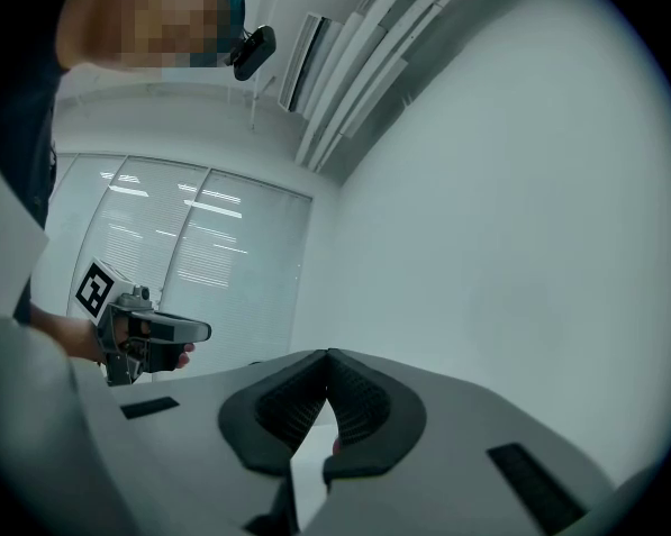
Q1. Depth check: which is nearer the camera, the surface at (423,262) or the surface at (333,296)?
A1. The surface at (423,262).

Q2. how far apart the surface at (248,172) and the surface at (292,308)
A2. Approx. 146 centimetres.

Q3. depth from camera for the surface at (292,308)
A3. Approx. 145 centimetres.

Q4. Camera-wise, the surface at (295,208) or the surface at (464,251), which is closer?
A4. The surface at (464,251).

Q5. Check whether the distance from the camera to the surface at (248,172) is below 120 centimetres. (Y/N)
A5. N.

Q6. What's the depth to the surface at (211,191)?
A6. Approx. 133 centimetres.

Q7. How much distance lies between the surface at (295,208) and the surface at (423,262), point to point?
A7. Approx. 139 centimetres.

